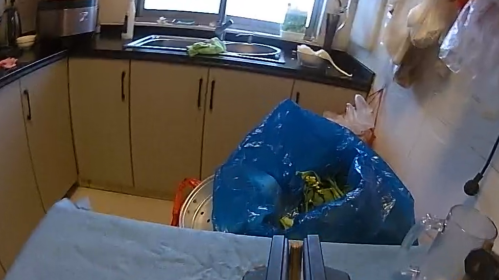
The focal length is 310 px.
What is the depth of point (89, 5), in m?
1.079
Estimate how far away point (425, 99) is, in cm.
88.5
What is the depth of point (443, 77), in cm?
79.4
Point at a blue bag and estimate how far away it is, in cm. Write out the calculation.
Pixel: (314, 171)
Opposite edges: (221, 164), (399, 178)
Span in pixels = √((399 - 221)² + (178 - 164)²) = 179 px
Actual span ≈ 41.5 cm
Distance from the camera = focal length · actual span / span in pixels = 310 · 41.5 / 179 = 71.9 cm
